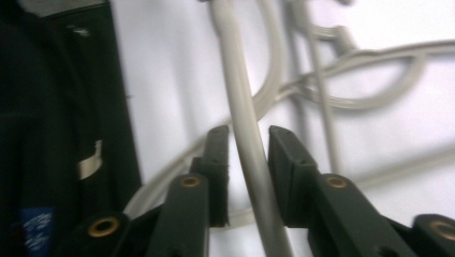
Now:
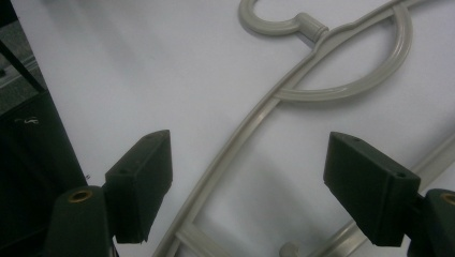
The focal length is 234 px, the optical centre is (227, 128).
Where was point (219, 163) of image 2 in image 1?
[231, 122]
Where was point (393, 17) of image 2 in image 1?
[412, 57]
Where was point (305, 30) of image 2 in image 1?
[337, 41]
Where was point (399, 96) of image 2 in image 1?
[384, 122]
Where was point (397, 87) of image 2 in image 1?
[387, 115]
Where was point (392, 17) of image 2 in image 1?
[412, 57]
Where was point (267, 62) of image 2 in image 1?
[296, 57]
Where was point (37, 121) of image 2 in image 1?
[87, 33]
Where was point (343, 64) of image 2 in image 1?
[355, 82]
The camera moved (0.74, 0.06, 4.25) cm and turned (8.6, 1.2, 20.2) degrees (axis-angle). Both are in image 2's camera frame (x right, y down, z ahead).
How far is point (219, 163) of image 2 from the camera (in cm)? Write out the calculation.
In image 1: (231, 122)
Lens distortion: small
Without the rotation = (231, 122) rotated by (-8.6, -1.2, -20.2) degrees = (230, 156)
Disparity in x = 230 - 219 = 11 px
Pixels from centre = 230 - 227 = 3 px
Depth = (focal length * move right - pixels from centre * move ahead) / disparity = (234 * 0.74 - 3 * 4.25) / 11 = (173.16 - 12.75) / 11 = 160.41 / 11 = 14.6 cm
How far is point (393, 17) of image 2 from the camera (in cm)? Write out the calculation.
In image 1: (412, 57)
Lens distortion: small
Without the rotation = (412, 57) rotated by (-8.6, -1.2, -20.2) degrees = (368, 40)
Disparity in x = 368 - 393 = -25 px
Pixels from centre = 368 - 227 = 141 px
Depth = (focal length * move right - pixels from centre * move ahead) / disparity = (234 * 0.74 - 141 * 4.25) / (-25) = (173.16 - 599.25) / (-25) = -426.09 / (-25) = 17.0 cm
